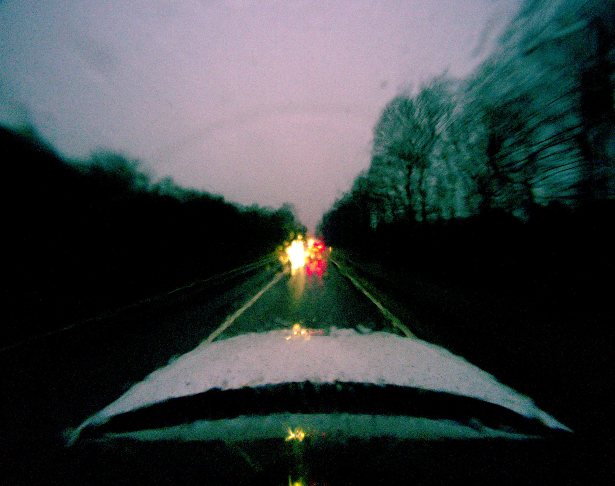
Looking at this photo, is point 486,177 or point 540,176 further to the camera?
point 486,177

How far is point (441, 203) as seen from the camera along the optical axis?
71.0 feet

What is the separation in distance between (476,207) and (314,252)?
1517 cm

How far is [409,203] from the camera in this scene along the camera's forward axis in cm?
2256

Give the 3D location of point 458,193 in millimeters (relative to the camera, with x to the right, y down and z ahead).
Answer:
(11231, -3654, 17592)

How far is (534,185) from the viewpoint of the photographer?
34.9 feet

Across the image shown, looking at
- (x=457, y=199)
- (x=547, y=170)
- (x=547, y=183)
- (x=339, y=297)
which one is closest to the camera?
(x=339, y=297)

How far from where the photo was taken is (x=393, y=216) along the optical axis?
90.1 feet

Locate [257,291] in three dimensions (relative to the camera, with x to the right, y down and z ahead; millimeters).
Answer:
(-1692, 1539, 7154)

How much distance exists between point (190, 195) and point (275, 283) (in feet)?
85.6

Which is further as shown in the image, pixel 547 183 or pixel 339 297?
pixel 547 183

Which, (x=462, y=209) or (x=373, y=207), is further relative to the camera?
(x=373, y=207)

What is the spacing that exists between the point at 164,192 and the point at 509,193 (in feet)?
110

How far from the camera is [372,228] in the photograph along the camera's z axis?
3702cm

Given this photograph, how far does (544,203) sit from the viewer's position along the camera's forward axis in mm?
10210

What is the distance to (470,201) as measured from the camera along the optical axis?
13820 mm

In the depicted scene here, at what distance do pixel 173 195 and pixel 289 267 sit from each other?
77.9 ft

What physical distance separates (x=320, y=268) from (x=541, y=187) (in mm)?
18115

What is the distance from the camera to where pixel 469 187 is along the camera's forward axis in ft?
42.3

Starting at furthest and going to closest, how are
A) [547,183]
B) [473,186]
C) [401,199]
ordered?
[401,199] > [473,186] > [547,183]

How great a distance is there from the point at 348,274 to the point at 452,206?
12198mm

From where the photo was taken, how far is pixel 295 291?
7.30 metres

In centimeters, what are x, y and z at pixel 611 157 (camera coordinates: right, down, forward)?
(1748, -486, 1343)
